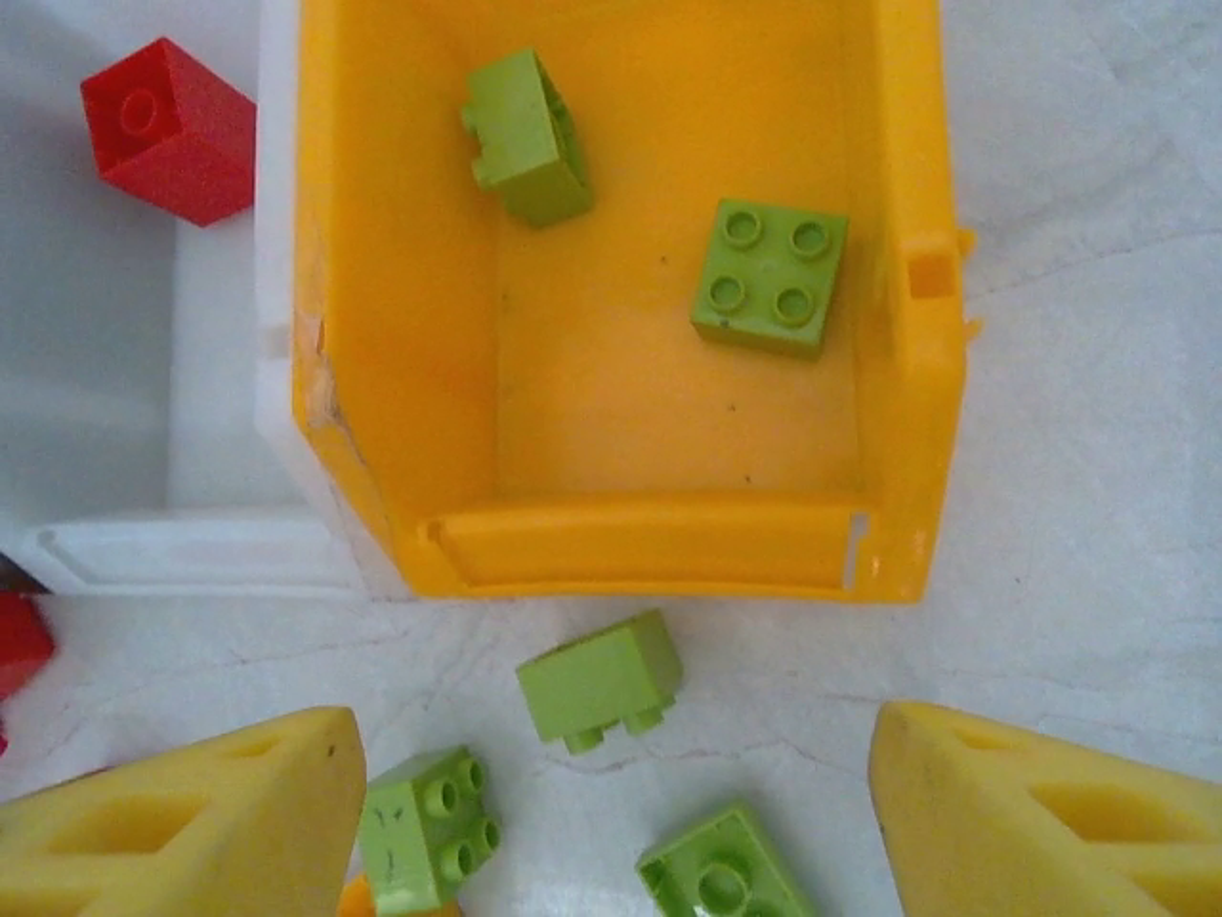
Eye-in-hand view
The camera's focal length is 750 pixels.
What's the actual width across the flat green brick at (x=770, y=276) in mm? 31 mm
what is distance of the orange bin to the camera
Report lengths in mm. 164 mm
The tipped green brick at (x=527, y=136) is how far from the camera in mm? 185 mm
